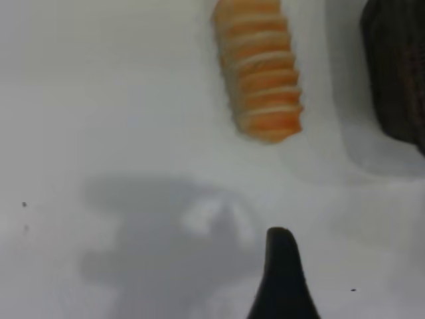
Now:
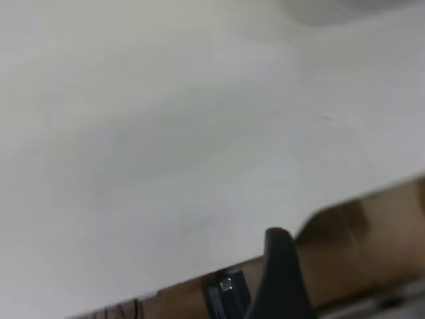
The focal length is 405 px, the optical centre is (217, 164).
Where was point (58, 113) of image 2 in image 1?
[33, 232]
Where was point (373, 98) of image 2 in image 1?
[403, 274]
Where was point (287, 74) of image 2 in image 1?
[316, 227]
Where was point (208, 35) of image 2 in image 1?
[234, 159]
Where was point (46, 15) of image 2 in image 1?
[37, 93]
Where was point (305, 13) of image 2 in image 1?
[350, 153]
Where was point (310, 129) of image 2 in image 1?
[328, 302]
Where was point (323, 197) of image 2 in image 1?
out of view
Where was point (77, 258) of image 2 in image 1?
out of view
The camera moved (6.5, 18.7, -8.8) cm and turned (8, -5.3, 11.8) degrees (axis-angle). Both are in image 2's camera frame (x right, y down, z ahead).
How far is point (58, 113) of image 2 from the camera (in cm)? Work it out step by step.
Match in image 1: (33, 232)
Lens distortion: small
With the camera's turn undone = (33, 232) rotated by (-8, 5.3, -11.8) degrees = (93, 321)
Parallax in y = 321 − 113 = 208 px
Pixels from centre = 321 − 164 = 157 px
Depth = (focal length × move down − pixels from centre × move ahead) / parallax = (405 × 18.7 − 157 × (-8.8)) / 208 = (7573.5 − (-1381.6)) / 208 = 8955.1 / 208 = 43.1 cm
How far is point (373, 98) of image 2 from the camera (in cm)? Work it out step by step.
Match in image 1: (403, 274)
Lens distortion: small
With the camera's turn undone = (403, 274) rotated by (-8, 5.3, -11.8) degrees = (487, 295)
Parallax in y = 295 − 98 = 197 px
Pixels from centre = 295 − 164 = 131 px
Depth = (focal length × move down − pixels from centre × move ahead) / parallax = (405 × 18.7 − 131 × (-8.8)) / 197 = (7573.5 − (-1152.8)) / 197 = 8726.3 / 197 = 44.3 cm
